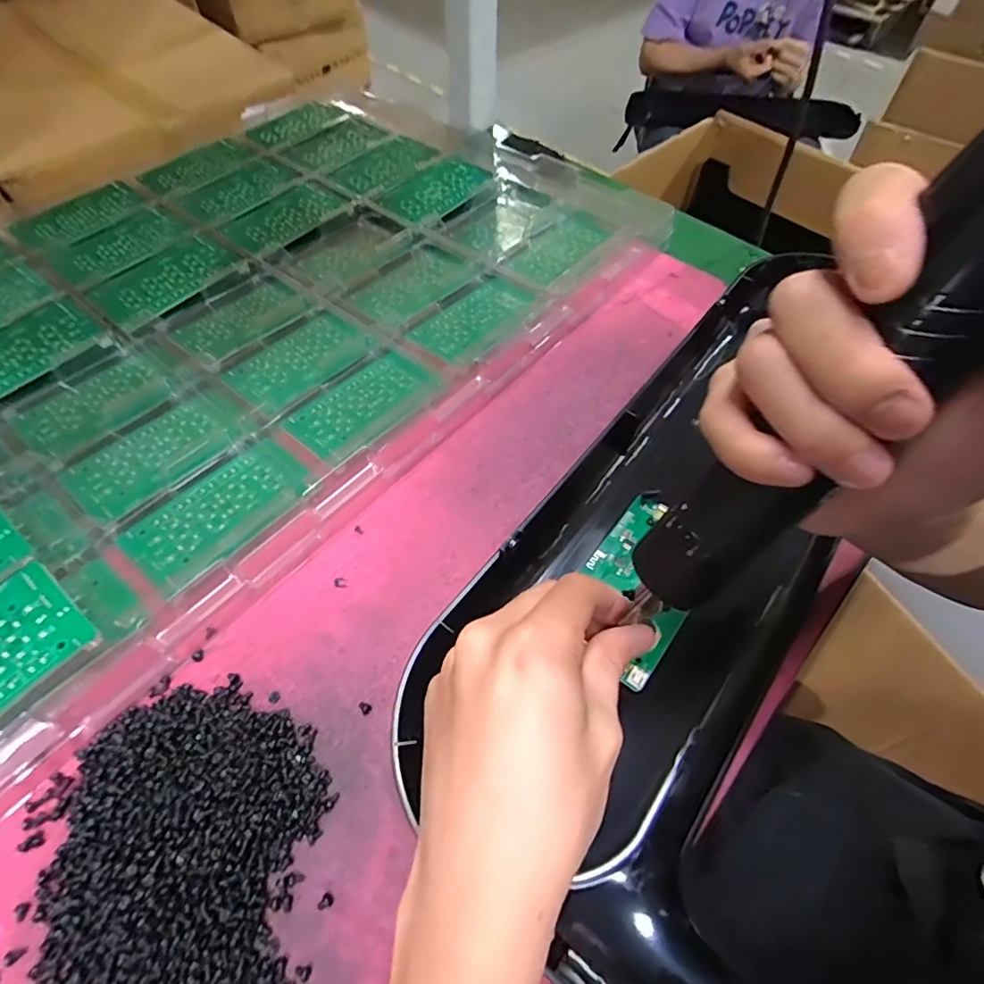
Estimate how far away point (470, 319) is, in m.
0.424
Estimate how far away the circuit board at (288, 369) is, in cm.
40.1
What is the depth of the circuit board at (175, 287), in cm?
44.1
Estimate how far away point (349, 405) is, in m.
0.370
